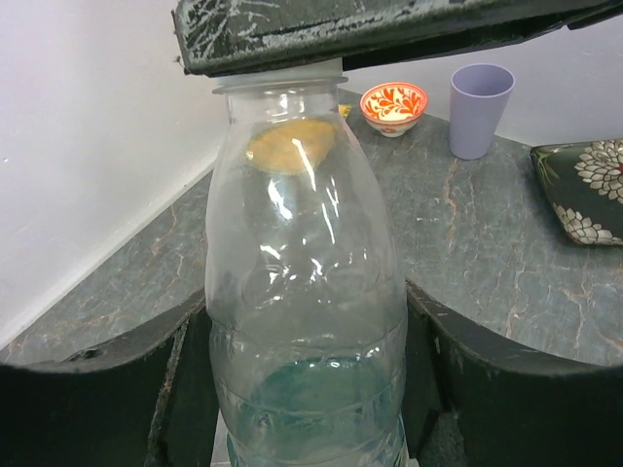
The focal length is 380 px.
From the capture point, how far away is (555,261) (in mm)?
496

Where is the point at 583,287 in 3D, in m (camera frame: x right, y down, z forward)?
(0.331, 0.066, 0.469)

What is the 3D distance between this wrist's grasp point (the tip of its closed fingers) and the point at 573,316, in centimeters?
43.6

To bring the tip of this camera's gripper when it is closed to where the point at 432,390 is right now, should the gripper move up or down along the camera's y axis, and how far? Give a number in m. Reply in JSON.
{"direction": "down", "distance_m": 0.021}

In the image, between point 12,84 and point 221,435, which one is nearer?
point 221,435

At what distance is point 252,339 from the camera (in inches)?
3.53

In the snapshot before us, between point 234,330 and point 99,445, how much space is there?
0.036 metres

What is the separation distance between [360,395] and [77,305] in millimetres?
606

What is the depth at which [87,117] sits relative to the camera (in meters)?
0.533

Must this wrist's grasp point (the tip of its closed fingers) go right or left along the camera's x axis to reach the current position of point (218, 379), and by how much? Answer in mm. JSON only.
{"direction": "left", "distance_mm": 25}

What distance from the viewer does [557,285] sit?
0.476m

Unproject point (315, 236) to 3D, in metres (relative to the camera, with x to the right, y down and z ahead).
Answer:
(0.000, 0.000, 0.087)

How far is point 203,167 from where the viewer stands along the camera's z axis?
2.372ft

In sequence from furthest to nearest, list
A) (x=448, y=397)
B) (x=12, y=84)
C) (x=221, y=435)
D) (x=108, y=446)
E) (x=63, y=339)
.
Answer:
1. (x=63, y=339)
2. (x=12, y=84)
3. (x=221, y=435)
4. (x=448, y=397)
5. (x=108, y=446)

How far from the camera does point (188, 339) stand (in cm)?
9.4

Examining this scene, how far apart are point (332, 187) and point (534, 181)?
598 millimetres

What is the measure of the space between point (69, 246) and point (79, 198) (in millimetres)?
79

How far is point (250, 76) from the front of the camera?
8.6cm

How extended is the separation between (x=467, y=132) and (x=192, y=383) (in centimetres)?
59.0

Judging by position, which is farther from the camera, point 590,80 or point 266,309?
point 590,80

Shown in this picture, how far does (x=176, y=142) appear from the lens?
66.6 centimetres

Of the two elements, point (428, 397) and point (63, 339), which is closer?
point (428, 397)

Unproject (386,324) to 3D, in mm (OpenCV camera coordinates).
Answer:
(17, 22, 93)

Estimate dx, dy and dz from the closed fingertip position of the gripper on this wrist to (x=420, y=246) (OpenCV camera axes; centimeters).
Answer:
(14.7, -0.2, 39.1)

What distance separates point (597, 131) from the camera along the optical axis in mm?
602

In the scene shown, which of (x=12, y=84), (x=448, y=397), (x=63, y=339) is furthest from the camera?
(x=63, y=339)

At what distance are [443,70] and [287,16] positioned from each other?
710 mm
